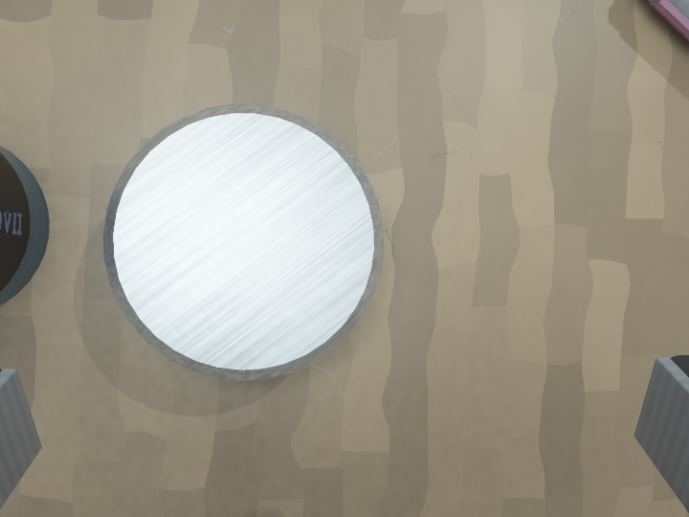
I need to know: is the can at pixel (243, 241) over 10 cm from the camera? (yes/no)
yes
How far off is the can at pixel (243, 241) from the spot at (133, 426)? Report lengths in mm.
83
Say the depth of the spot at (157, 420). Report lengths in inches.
7.5
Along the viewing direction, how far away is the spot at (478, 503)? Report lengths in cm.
20.5
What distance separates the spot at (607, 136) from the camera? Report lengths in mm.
214
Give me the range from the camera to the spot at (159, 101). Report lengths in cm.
19.1
